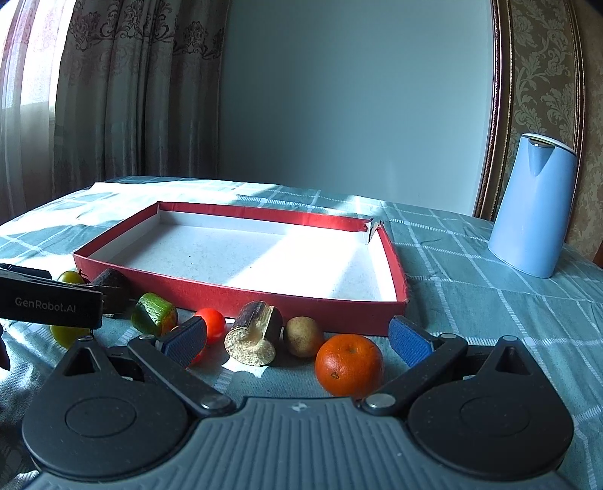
Point <207, 454> — depth? Roughly is fine.
4cm.

Work out how far point <212, 234> is from the camera's viewpoint. Roughly is fine.
Approximately 36cm.

Quick one: depth of point <167, 219>? Roughly is fine.
Maybe 39cm.

